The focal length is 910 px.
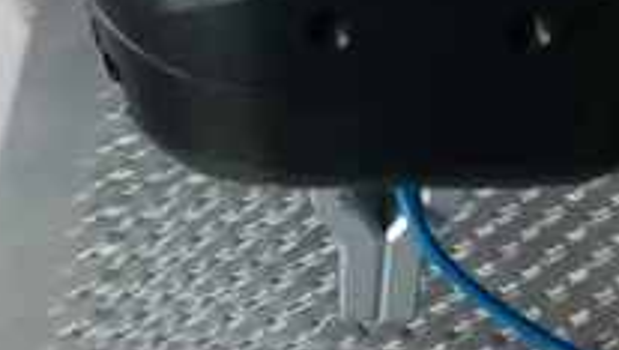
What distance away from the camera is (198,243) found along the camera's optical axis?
16.71 inches

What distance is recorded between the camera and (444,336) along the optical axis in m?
0.390

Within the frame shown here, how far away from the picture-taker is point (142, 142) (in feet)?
1.498

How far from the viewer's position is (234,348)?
40.0cm

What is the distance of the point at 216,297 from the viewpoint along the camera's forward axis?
411 mm

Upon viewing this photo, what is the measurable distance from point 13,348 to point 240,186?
0.129m

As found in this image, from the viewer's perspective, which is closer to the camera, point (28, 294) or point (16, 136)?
point (28, 294)

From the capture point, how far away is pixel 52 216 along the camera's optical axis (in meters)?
0.442

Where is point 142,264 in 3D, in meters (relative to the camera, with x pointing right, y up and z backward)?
(-0.079, -0.042, -0.425)

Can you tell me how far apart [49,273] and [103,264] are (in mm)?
26

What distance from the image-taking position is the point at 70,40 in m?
0.493

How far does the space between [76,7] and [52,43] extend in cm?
2.5

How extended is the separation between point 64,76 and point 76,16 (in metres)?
0.038

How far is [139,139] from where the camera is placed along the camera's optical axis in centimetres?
45.9

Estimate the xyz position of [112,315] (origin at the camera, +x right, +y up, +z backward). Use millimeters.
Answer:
(-91, -65, -415)

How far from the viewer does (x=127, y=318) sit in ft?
1.355

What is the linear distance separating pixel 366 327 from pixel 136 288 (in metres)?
0.109

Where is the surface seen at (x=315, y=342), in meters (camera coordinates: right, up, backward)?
(0.003, -0.074, -0.396)

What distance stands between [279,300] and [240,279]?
0.021m
